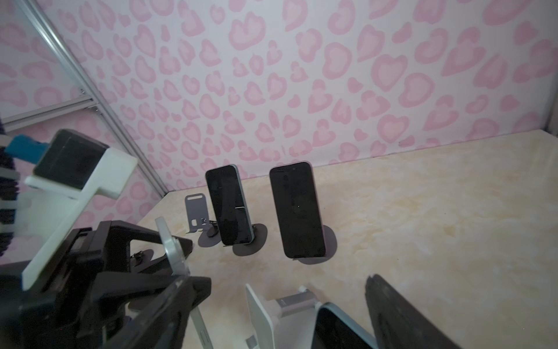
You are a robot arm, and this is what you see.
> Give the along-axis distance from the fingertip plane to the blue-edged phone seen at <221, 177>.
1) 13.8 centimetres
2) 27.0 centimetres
2
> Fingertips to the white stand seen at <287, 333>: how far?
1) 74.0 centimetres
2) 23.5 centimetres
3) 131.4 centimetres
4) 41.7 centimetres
2
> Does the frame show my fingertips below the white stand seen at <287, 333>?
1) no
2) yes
1
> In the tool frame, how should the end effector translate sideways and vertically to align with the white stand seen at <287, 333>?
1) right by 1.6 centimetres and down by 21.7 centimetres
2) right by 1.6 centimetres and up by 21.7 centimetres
1
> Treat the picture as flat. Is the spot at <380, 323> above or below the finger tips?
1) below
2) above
1
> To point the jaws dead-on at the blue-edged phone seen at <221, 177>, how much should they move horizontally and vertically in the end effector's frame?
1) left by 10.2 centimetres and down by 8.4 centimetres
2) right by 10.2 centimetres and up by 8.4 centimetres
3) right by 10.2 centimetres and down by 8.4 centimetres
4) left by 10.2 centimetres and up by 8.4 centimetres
1
